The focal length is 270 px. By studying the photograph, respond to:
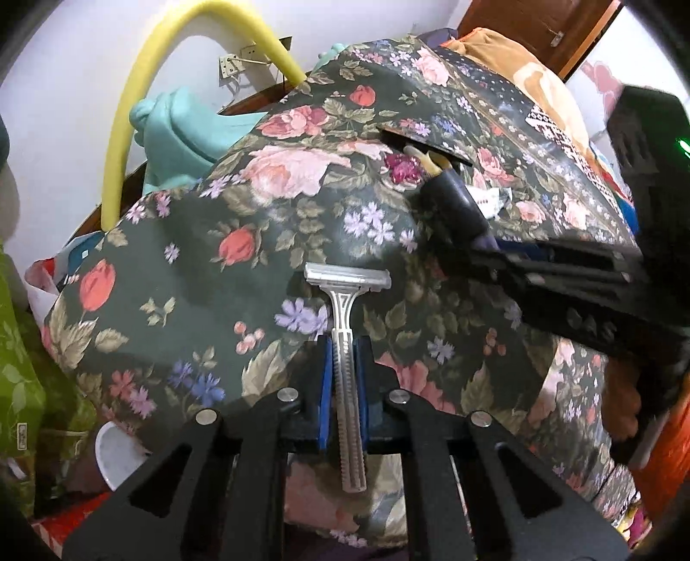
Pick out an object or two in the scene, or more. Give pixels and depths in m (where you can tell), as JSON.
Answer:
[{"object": "floral bedspread", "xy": [216, 276], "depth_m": 0.118}, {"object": "yellow foam hoop", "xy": [129, 99]}, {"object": "silver disposable razor", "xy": [345, 345], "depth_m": 0.118}]

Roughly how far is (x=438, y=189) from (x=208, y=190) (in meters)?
0.128

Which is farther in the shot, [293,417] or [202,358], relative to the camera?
[202,358]

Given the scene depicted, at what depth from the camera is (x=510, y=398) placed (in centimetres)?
11.5

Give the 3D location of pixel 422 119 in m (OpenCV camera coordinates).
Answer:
(0.067, -0.138, 0.193)

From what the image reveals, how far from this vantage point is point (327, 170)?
138mm

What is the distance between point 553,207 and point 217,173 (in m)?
0.358

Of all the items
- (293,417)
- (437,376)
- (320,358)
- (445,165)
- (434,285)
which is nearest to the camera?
(293,417)

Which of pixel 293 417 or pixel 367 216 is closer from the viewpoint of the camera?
pixel 293 417

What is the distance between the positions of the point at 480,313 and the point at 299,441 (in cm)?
12.6

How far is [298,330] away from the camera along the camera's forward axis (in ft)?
0.396

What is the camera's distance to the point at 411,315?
138 millimetres

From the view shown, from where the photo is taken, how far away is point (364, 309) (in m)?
0.132

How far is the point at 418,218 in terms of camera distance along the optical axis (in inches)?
5.88

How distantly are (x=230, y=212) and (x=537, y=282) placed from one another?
0.470ft

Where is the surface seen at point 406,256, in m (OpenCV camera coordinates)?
(0.034, -0.012, 0.143)

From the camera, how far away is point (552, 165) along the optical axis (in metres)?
0.264

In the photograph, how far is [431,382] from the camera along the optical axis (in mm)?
120
